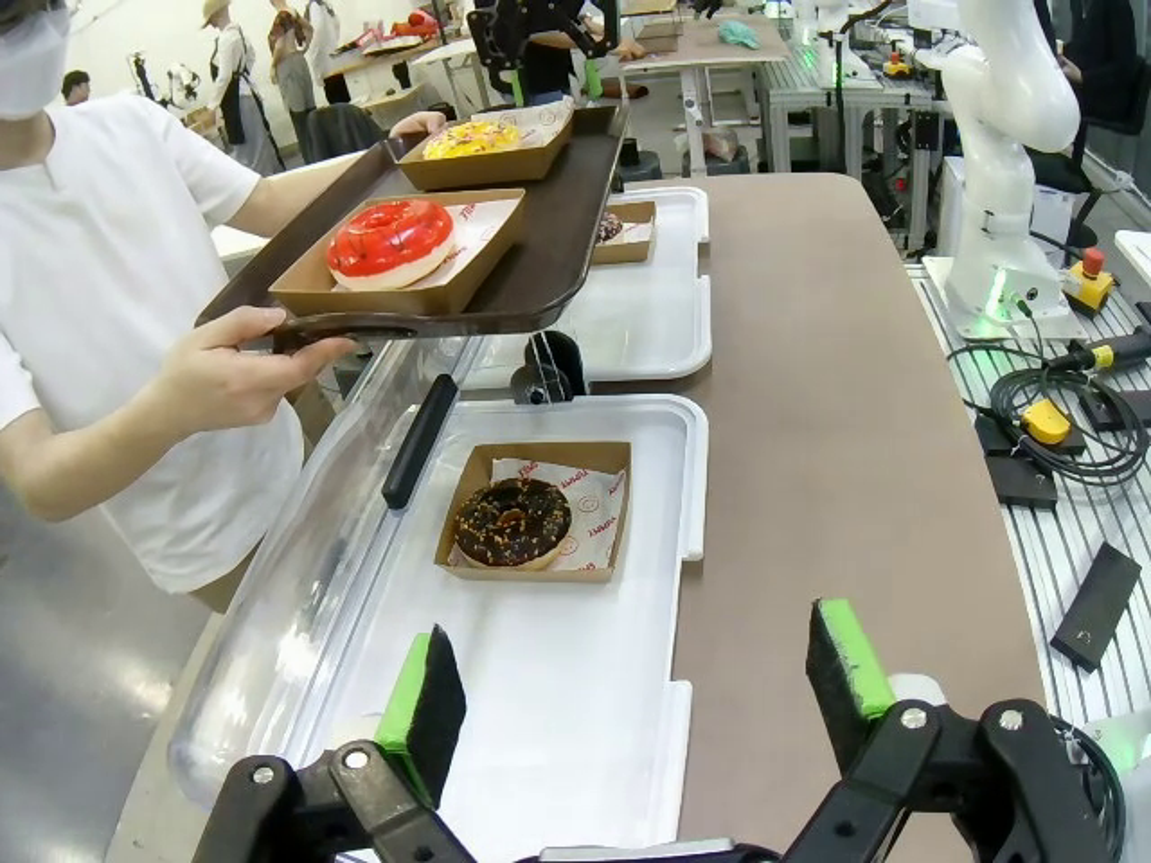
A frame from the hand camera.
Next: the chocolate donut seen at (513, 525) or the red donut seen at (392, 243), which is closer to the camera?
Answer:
red donut
